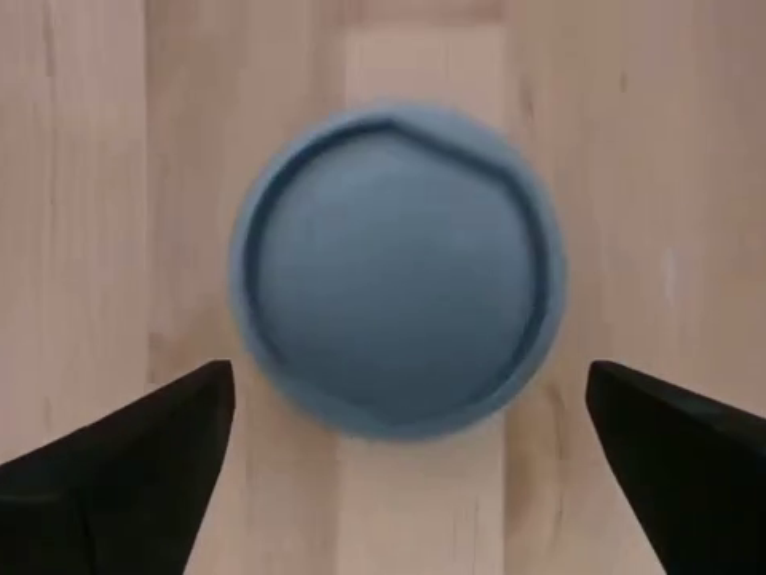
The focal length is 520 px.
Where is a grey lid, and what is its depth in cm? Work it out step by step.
Pixel: (399, 256)
Edges: (397, 106), (397, 436)
Size in pixels = 436 − 106 = 330 px
Actual size ≈ 6.6 cm
Depth = focal length × actual size ÷ size in pixels = 520 × 6.6 ÷ 330 = 10.4 cm
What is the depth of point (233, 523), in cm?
13.6
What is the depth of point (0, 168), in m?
0.134
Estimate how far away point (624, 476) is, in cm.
9.5
